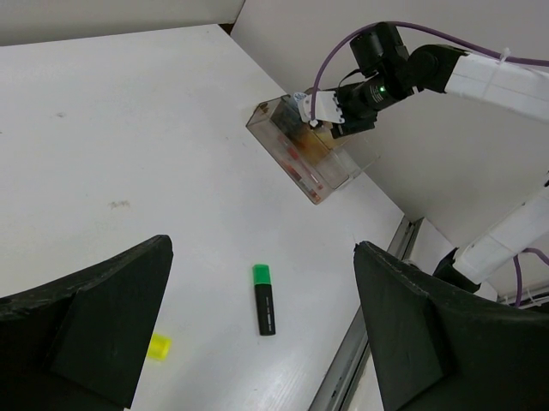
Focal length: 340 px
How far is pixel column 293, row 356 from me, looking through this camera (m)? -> Its depth is about 0.48 m.
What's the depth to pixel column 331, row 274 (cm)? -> 61 cm or so.
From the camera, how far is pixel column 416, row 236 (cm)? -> 81 cm.
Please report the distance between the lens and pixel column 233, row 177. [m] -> 0.61 m from the camera.
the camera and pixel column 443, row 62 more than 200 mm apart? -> Yes.
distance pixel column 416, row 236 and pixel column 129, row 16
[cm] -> It comes to 79 cm.
